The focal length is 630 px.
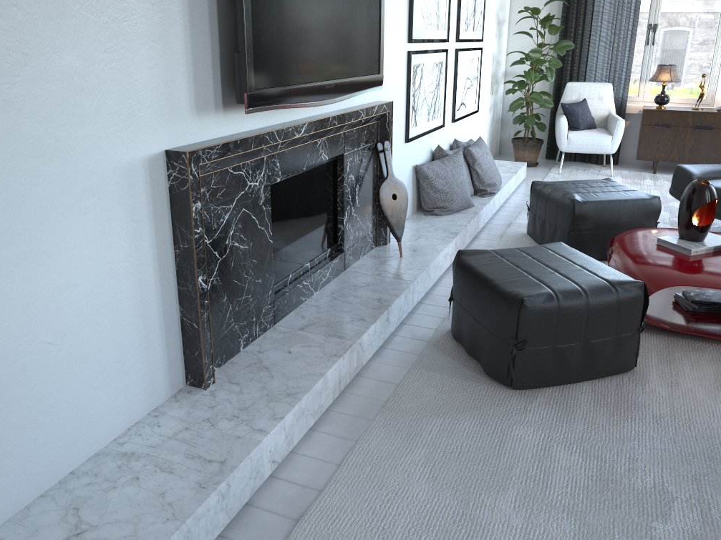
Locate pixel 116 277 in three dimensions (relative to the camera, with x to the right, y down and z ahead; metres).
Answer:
(-0.66, 0.02, 1.71)

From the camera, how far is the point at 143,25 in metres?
1.65

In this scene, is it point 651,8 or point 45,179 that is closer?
point 45,179

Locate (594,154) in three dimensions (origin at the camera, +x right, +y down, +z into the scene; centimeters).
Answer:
(240, -118, 647)

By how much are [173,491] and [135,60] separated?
43.7 inches

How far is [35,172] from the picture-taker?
4.66 feet

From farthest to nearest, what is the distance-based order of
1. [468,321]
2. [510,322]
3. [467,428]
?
1. [468,321]
2. [510,322]
3. [467,428]

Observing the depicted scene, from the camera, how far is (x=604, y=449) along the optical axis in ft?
6.62

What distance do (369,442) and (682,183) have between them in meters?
3.12

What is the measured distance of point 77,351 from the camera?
1.62 meters

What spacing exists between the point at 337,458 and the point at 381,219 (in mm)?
1661

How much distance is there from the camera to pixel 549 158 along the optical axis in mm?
6718

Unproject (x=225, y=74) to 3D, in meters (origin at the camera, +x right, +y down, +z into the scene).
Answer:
(-0.43, -0.63, 2.01)

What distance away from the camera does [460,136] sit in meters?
4.94

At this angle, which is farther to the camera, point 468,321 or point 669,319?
point 669,319

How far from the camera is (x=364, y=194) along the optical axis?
125 inches

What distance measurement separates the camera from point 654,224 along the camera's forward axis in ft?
12.1

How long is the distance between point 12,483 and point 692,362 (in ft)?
7.79

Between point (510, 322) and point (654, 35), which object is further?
point (654, 35)

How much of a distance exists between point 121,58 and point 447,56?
303 centimetres

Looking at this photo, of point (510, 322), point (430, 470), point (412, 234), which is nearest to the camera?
point (430, 470)

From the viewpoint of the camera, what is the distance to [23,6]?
133 centimetres

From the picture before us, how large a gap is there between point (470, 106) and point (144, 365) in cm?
385
